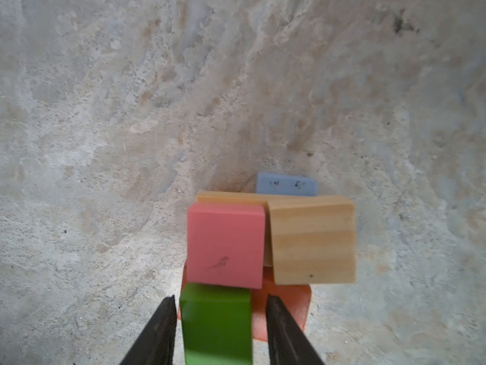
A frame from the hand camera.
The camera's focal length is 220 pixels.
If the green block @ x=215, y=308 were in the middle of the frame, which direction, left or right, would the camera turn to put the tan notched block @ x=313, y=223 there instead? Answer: right
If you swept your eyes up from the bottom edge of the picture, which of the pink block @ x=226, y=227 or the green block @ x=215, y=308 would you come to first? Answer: the green block
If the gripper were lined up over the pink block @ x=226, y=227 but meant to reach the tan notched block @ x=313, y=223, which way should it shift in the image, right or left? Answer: right
